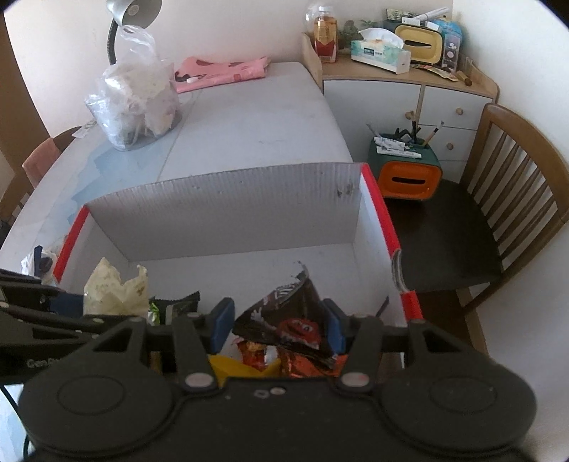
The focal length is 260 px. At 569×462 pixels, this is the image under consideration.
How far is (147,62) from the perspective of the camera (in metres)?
0.41

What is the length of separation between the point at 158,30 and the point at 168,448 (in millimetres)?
1092

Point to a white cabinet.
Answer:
(408, 95)

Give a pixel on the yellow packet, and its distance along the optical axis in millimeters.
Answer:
[113,288], 154 millimeters

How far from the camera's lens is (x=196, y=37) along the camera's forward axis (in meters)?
0.69

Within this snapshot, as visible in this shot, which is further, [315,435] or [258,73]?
[258,73]

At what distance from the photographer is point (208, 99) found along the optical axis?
1.936 ft

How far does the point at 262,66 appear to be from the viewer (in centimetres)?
63.7

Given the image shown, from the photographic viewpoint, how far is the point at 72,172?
48.8 centimetres

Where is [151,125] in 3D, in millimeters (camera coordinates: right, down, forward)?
(-268, -244, 470)

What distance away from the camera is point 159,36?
2.182 feet

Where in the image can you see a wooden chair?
(512,198)

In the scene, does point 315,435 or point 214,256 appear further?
point 214,256

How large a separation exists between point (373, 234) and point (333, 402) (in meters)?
0.16

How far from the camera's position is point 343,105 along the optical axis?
611 millimetres

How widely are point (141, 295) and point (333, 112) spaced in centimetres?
64.4

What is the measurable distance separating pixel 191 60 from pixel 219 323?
992 millimetres

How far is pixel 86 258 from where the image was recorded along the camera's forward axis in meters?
0.21

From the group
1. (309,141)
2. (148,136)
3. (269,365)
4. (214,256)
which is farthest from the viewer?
(148,136)

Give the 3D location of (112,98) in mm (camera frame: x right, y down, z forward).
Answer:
(-334, -287, 392)

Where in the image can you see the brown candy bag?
[288, 316]
